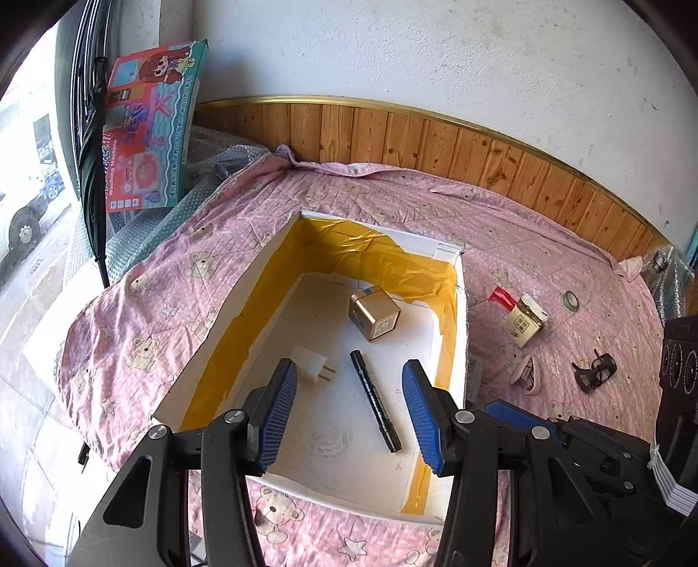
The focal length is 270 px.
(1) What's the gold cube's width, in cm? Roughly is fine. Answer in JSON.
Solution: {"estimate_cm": 6}
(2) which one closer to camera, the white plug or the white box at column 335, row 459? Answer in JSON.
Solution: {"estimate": "white box"}
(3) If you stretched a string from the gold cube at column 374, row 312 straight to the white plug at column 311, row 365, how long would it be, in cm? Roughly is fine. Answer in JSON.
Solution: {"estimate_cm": 10}
